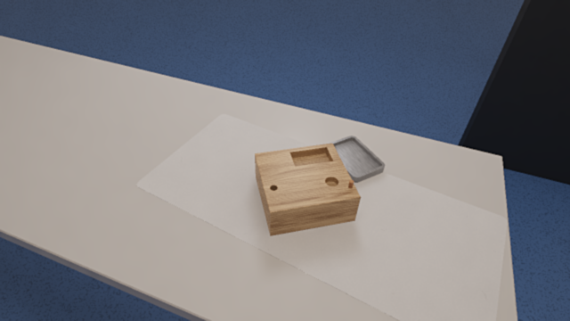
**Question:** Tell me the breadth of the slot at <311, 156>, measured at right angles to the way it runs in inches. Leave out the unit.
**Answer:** 1.5

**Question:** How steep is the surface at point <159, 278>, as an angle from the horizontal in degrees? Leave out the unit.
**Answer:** 0

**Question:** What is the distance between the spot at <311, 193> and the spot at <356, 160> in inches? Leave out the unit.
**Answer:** 7.2

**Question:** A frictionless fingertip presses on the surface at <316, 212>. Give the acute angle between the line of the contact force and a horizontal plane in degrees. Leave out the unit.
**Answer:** 0

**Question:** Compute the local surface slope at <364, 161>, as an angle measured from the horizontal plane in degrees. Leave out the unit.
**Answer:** 0

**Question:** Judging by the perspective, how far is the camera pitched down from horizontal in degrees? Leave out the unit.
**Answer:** 42

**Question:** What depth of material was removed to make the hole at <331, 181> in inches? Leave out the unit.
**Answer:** 0.4

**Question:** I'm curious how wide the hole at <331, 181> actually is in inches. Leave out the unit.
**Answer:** 0.9

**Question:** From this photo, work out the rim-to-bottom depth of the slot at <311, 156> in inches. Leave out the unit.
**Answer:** 0.6

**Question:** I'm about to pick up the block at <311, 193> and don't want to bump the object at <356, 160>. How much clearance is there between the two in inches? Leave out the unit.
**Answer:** 0.6

